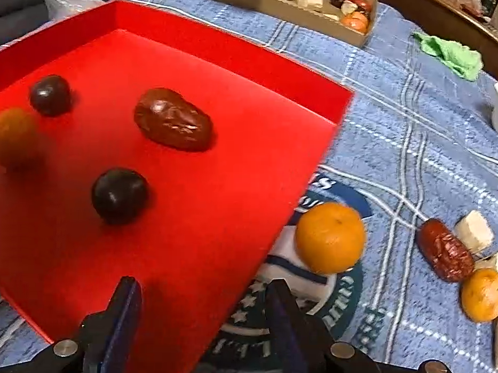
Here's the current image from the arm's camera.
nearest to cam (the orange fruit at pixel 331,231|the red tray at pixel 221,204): orange fruit
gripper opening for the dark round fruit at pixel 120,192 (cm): 2.7
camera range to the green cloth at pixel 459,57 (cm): 39.7
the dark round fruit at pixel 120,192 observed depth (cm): 14.6
